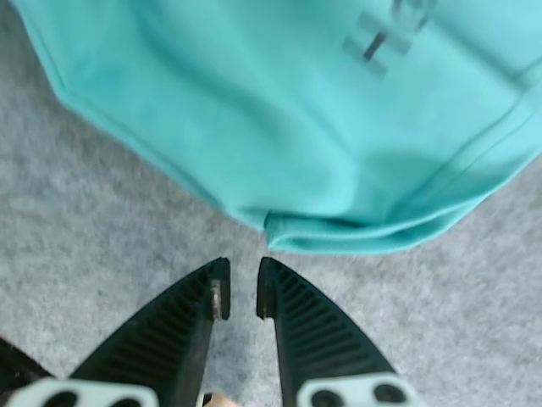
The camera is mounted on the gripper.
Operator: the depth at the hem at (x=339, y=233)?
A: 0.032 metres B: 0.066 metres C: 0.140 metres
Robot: C
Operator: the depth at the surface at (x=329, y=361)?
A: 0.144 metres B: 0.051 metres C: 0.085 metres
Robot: C
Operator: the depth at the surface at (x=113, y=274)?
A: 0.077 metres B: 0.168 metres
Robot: B
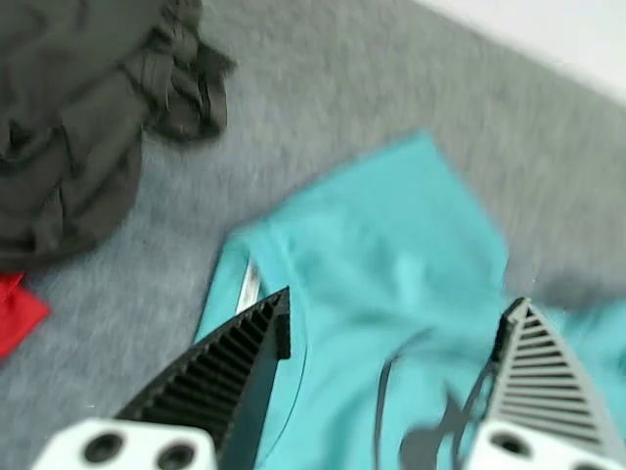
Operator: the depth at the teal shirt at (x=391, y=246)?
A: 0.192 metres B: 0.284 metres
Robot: B
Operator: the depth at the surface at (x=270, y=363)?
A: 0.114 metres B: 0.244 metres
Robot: A
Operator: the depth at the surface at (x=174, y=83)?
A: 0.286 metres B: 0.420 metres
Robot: A
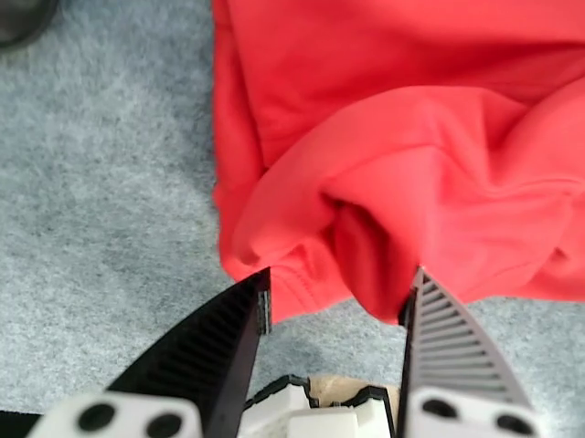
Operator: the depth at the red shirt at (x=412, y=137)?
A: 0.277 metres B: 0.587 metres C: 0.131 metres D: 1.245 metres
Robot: C
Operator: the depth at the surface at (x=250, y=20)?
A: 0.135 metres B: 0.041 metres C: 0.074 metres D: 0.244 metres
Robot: A
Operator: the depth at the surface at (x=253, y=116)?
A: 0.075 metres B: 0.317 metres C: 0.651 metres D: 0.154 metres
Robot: D
